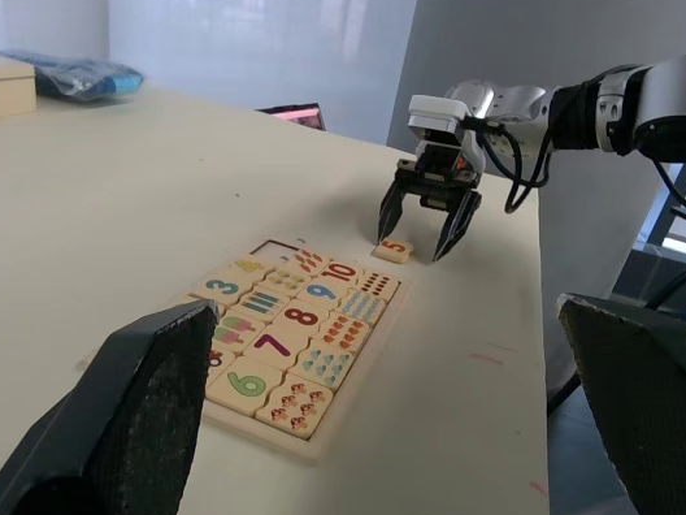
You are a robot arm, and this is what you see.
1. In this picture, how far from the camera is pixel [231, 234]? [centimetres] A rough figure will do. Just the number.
41
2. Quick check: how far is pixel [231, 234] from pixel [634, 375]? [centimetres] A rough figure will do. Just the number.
36
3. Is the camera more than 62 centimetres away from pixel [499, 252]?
no
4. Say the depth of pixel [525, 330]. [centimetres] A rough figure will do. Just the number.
37
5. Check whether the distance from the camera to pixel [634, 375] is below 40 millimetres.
no
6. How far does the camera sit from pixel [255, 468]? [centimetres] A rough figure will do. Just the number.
22
